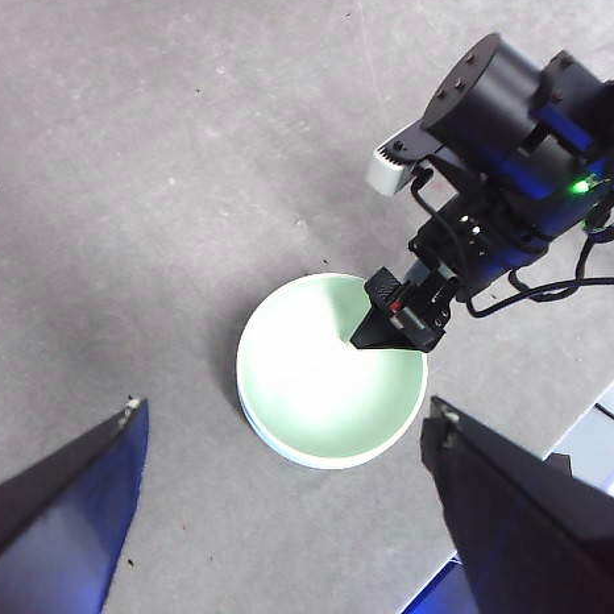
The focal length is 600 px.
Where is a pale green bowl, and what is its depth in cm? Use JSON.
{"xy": [326, 402], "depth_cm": 48.6}
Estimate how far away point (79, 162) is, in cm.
59.0
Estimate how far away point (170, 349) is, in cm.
51.2
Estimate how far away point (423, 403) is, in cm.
51.9
